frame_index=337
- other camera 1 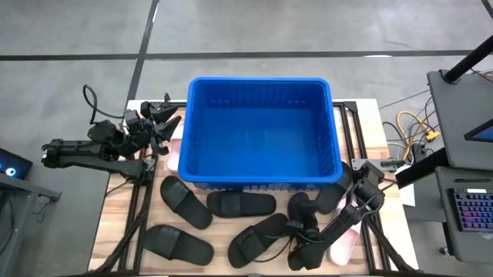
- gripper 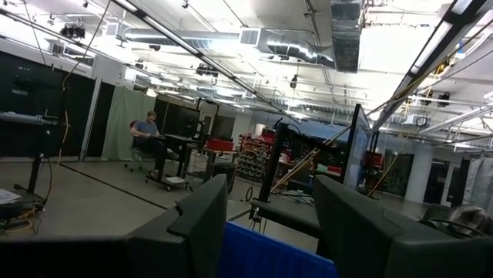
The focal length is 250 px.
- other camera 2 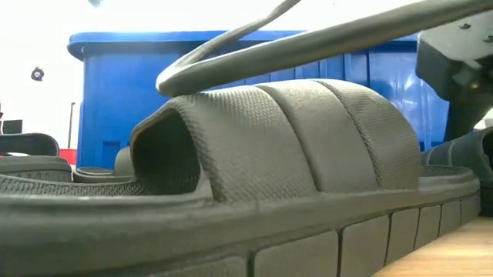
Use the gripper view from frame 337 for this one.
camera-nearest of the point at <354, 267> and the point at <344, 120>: point at <354, 267>
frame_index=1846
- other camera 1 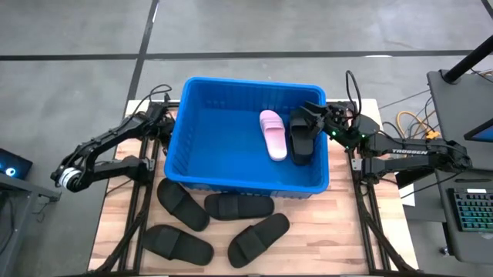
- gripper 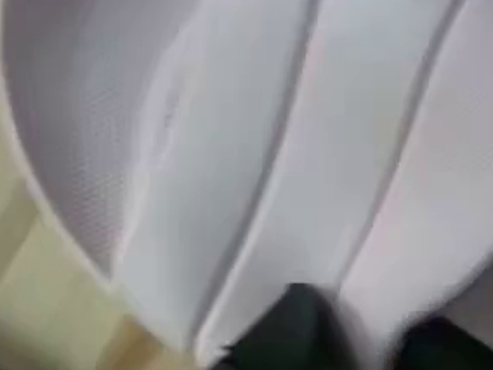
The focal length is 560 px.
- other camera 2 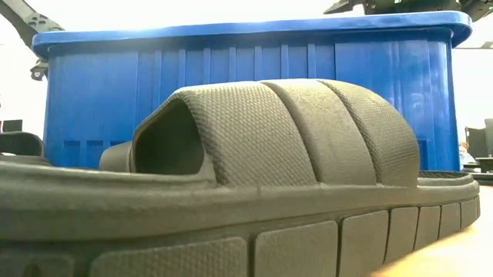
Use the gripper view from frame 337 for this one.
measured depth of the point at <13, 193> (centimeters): 270
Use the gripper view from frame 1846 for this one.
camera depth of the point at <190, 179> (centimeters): 10
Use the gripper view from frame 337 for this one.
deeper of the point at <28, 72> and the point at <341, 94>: point at <341, 94>
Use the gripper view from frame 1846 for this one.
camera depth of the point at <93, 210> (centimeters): 11
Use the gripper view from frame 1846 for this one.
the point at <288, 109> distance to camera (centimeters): 10
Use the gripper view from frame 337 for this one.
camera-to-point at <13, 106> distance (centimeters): 250
